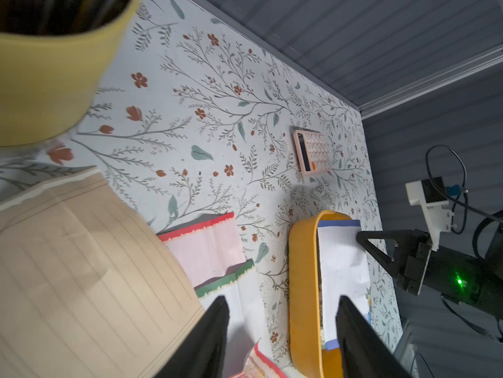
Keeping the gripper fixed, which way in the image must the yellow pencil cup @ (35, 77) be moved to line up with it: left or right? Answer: right
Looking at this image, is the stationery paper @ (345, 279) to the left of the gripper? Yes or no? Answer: no
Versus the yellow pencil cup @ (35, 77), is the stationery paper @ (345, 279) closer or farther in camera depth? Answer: farther
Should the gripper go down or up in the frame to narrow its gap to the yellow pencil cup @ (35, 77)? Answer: up
